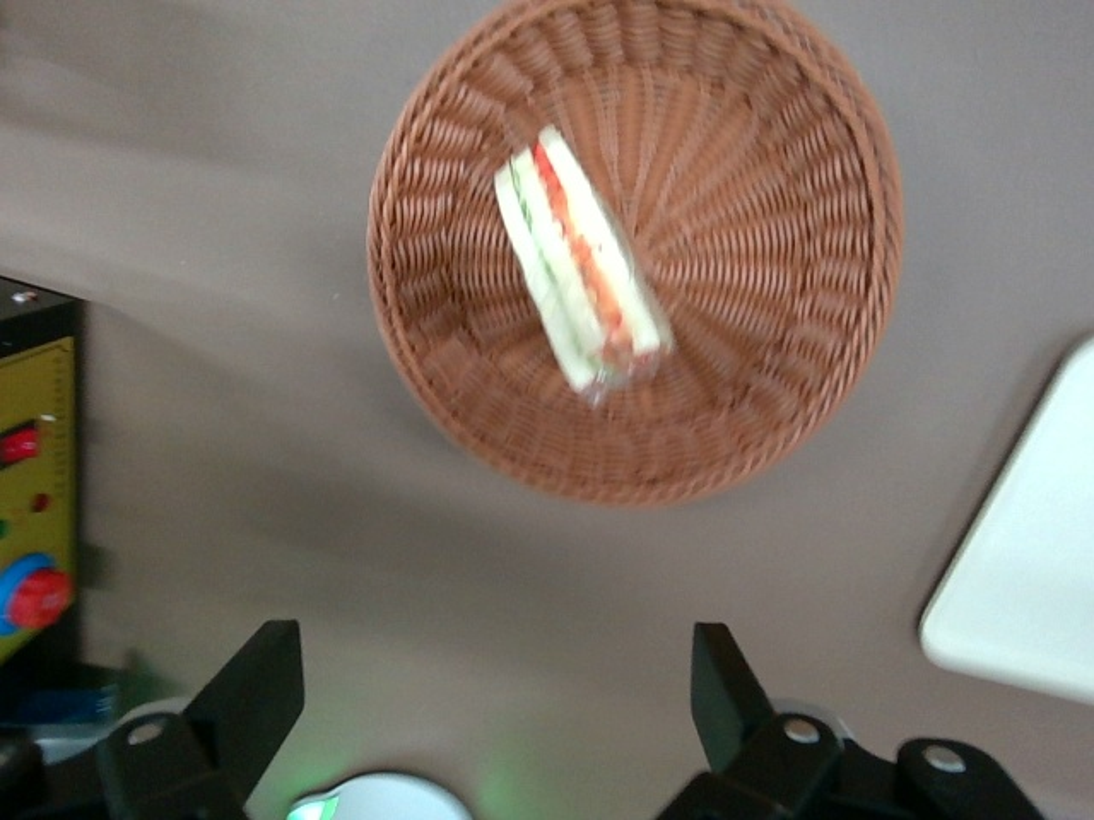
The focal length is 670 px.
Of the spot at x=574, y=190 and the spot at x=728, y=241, the spot at x=728, y=241 is lower.
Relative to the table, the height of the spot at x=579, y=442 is 2.8cm.
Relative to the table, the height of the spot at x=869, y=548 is 0.0cm.
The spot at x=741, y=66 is 3.5cm above the table.
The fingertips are 29.8cm off the table.
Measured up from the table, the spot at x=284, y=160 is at 0.0cm.
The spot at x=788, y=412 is 4.9cm above the table.
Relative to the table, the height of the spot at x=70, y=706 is 5.3cm.
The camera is 43.0cm above the table.
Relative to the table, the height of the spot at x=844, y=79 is 5.9cm.
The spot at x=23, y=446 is 6.0cm above the table.
